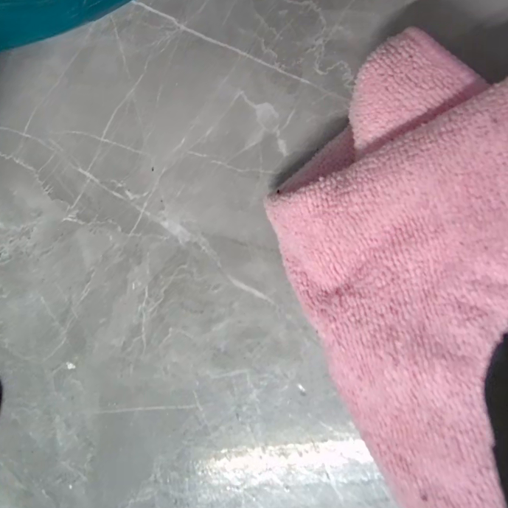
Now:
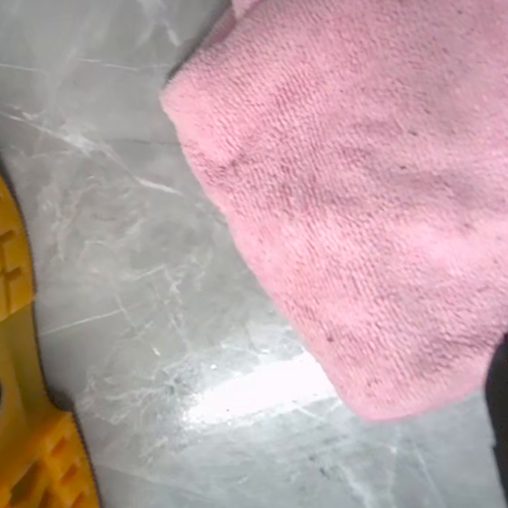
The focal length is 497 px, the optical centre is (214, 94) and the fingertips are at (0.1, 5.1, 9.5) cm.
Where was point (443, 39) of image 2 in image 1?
out of view
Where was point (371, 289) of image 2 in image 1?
[476, 457]
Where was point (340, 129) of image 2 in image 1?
[457, 282]
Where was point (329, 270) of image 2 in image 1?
[431, 425]
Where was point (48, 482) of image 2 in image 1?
out of view
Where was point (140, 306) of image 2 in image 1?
[217, 406]
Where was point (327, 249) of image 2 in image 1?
[431, 403]
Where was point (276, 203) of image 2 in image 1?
[381, 344]
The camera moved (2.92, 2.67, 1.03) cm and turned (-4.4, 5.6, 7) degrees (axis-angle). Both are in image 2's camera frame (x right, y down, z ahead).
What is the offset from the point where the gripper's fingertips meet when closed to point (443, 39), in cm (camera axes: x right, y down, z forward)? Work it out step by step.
Match in image 1: out of view, so can't triangulate
Depth by eye ≈ 16.8 cm
Right of the camera ≈ 7.7 cm
Down from the camera ≈ -1.7 cm
From the fingertips = (right, down, depth) - fingertips = (7.7, -1.7, 16.8) - (0.1, 5.1, 9.5) = (7.6, -6.8, 7.3) cm
Would closing now pinch that exact spot? no
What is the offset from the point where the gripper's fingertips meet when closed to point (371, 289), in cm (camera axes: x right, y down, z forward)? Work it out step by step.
Match in image 1: (476, 457)
Lens distortion: small
Corrected for the turn = (476, 457) rotated by (4.4, -5.6, -7) degrees = (442, 359)
Disparity in x = 442 - 371 = 71 px
Pixels from centre = 442 - 214 = 228 px
Depth = (focal length * move right - pixels from centre * move ahead) / disparity = (497 * 2.92 - 228 * 1.03) / 71 = (1451.24 - 234.84) / 71 = 1216.4 / 71 = 17.1 cm
Right of the camera ≈ 5.4 cm
Down from the camera ≈ 6.3 cm
From the fingertips = (right, down, depth) - fingertips = (5.4, 6.3, 17.1) - (0.1, 5.1, 9.5) = (5.3, 1.2, 7.6) cm
Would closing now pinch that exact spot? no
